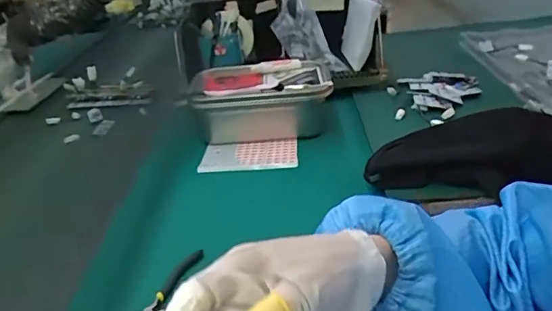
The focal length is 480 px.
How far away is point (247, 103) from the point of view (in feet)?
2.607

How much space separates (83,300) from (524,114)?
627 mm

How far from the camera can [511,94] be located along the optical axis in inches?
35.94

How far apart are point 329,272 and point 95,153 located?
2.323ft

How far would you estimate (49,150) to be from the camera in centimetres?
89.5

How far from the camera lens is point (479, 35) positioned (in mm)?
1142

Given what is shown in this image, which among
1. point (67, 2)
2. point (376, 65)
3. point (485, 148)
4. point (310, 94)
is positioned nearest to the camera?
point (485, 148)

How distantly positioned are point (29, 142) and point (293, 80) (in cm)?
52.6

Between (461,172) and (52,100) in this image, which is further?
(52,100)

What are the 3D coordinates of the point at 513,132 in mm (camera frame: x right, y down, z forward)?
(302, -29, 616)

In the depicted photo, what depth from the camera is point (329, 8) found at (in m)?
1.171

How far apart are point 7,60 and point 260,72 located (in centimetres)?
61.9

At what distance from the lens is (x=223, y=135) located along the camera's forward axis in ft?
2.680

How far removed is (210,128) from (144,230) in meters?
0.221

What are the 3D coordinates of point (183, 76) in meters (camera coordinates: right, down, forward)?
(-0.203, -0.175, 1.066)

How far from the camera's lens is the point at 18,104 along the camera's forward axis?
1115mm

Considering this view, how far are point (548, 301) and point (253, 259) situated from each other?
241 millimetres

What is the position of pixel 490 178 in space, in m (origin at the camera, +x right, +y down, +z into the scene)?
(0.271, 0.029, 0.613)

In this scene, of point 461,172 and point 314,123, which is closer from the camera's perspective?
point 461,172

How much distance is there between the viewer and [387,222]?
0.337 m

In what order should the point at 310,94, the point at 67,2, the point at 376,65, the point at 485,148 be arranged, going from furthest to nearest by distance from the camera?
the point at 67,2, the point at 376,65, the point at 310,94, the point at 485,148

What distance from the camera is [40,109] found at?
1067 mm

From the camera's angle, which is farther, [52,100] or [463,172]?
[52,100]
